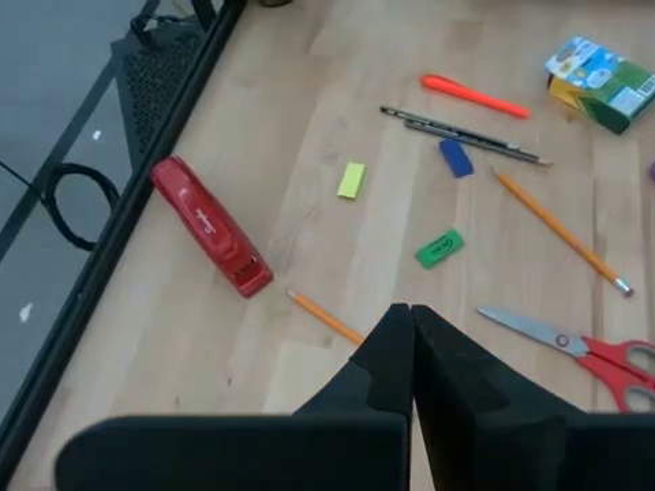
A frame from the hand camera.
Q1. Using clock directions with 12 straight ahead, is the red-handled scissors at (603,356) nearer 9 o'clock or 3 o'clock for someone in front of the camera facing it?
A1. 9 o'clock.

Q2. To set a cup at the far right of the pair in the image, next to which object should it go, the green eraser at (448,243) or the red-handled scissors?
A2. The red-handled scissors.

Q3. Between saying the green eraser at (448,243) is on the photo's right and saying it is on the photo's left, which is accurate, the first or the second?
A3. The first.

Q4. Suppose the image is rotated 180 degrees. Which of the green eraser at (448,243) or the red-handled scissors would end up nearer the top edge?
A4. The red-handled scissors.

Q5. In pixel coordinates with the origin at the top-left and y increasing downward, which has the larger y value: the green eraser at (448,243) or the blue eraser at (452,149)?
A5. The green eraser.

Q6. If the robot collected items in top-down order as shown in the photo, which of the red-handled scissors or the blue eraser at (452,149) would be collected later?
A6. The red-handled scissors.

